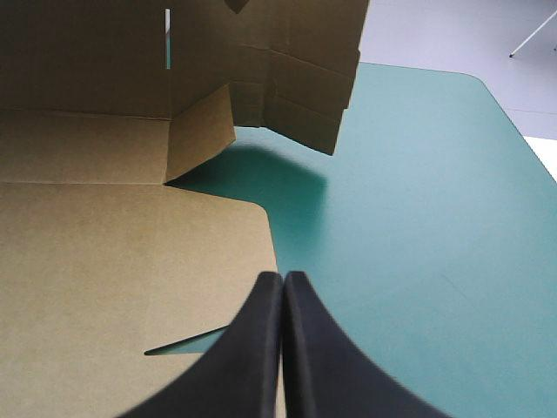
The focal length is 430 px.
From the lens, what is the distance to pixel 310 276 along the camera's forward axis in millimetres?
331

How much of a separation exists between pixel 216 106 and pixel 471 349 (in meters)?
0.277

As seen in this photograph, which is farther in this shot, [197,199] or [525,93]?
[525,93]

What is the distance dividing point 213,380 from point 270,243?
0.903 feet

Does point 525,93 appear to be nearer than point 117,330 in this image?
No

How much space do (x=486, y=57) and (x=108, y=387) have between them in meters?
3.051

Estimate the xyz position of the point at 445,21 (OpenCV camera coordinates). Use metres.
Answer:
(1.245, -1.245, 3.225)

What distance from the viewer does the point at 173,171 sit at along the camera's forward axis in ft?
1.228

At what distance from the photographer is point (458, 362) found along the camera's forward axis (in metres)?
0.292

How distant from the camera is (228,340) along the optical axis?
0.083 m

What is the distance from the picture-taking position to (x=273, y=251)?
343mm

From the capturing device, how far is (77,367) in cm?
25.9

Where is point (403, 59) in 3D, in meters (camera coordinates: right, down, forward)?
(0.753, -0.773, 2.589)

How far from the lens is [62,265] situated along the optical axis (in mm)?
315

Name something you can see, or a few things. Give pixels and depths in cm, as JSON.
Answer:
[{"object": "thin slit", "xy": [187, 340], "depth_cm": 27.9}]

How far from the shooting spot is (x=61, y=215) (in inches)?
13.25

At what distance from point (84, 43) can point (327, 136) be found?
221 millimetres
